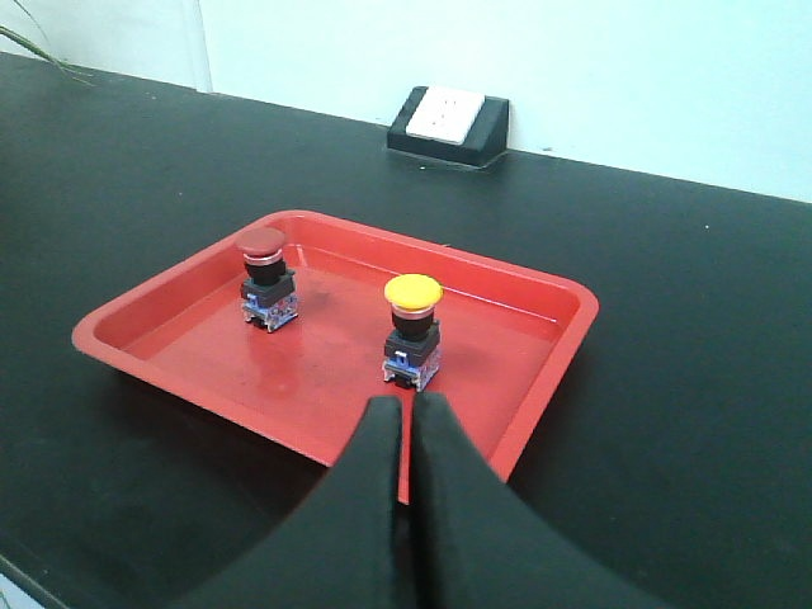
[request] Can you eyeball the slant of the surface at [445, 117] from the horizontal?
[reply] 32°
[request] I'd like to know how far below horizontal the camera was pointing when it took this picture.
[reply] 34°
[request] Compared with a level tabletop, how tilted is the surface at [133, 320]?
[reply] 74°
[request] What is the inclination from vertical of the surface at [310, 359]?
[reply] 89°
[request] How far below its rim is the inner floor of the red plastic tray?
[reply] 1.2 inches
